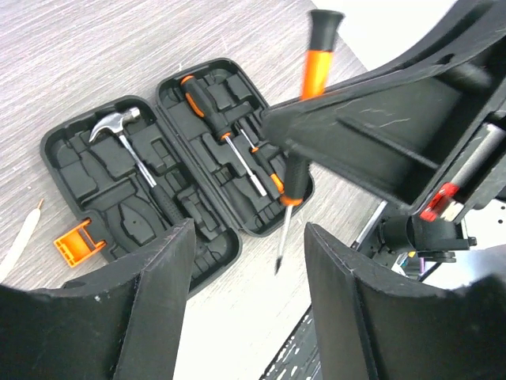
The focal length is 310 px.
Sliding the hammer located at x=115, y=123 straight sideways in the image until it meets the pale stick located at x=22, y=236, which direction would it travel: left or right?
left

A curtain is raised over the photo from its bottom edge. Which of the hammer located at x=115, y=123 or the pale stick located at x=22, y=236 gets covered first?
the pale stick

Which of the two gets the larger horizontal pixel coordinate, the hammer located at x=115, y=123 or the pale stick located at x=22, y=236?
the hammer

